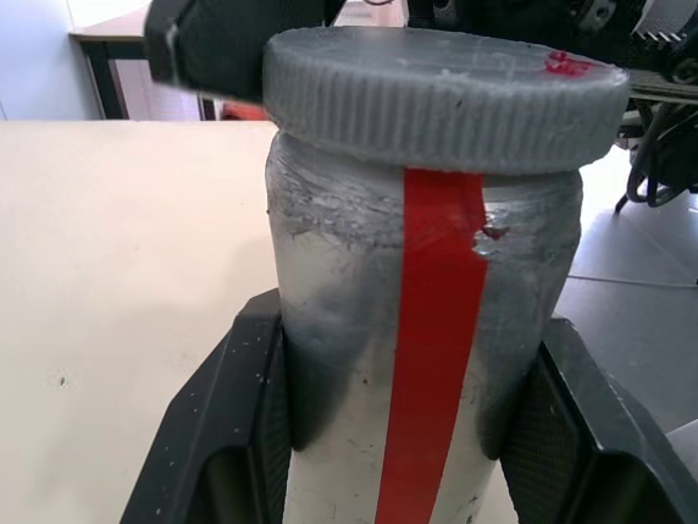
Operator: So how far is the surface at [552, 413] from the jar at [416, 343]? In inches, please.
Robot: 0.9 in.
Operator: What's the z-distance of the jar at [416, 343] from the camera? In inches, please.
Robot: 2.4 in.
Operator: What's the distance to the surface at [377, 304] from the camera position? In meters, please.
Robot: 0.061 m.
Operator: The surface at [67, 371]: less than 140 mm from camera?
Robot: No.
